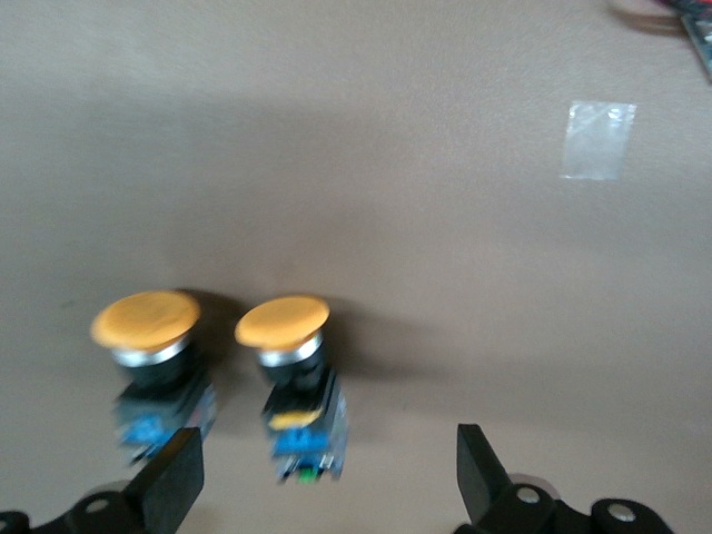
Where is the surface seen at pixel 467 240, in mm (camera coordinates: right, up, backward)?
(47, 13, -187)

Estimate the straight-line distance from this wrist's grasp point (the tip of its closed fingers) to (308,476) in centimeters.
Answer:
4.5

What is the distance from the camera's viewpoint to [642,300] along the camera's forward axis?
0.19 metres

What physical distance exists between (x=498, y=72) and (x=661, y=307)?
0.13 meters

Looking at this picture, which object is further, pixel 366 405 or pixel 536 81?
pixel 366 405

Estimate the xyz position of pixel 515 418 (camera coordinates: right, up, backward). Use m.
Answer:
(0.078, -0.073, -0.214)

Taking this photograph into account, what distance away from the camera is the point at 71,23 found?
0.556ft

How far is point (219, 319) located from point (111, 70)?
4.57 inches

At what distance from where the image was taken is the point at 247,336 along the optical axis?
179mm

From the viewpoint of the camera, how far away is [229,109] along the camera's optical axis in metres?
0.18

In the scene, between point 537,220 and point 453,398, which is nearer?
point 537,220

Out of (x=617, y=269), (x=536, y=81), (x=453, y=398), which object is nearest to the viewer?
(x=536, y=81)

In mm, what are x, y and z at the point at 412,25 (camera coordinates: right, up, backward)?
(20, 93, -162)

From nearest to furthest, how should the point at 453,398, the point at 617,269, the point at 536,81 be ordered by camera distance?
the point at 536,81 < the point at 617,269 < the point at 453,398

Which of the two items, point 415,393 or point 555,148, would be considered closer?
point 555,148

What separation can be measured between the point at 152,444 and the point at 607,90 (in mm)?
242

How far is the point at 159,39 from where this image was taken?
16.9 cm

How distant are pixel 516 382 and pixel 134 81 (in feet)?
0.71

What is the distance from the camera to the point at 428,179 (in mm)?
180

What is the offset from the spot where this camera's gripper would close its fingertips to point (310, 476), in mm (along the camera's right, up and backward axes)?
(-12, -31, -30)

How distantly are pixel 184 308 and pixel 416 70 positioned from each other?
0.14 metres

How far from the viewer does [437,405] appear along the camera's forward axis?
21.5 cm

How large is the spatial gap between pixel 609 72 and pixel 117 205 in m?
0.21

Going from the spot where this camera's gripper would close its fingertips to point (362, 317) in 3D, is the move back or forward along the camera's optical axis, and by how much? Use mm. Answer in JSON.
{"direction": "forward", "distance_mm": 39}

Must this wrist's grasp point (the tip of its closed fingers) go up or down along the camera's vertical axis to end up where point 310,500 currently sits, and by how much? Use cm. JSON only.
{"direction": "down", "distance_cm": 6.6}

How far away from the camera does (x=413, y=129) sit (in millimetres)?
174

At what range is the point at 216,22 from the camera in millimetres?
166
